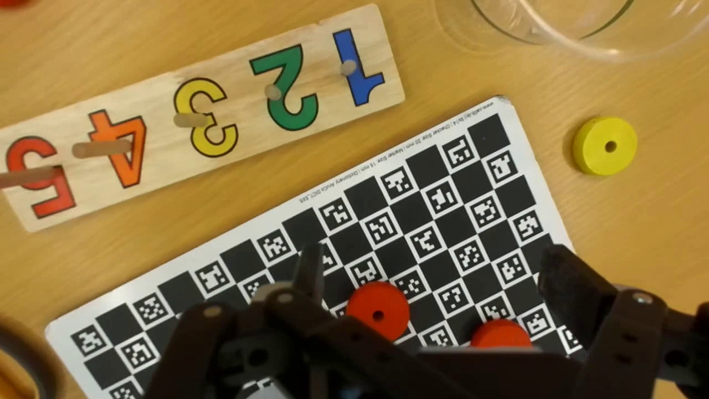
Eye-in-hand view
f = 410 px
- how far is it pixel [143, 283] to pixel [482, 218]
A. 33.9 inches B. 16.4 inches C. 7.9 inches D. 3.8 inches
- C
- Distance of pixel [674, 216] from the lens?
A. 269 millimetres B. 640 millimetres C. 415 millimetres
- A
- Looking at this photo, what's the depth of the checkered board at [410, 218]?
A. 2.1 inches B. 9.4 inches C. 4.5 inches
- B
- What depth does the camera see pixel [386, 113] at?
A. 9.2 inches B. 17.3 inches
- A
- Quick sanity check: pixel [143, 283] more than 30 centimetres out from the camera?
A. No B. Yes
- A
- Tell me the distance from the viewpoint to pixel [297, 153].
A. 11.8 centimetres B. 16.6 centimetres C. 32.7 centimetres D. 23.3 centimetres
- D
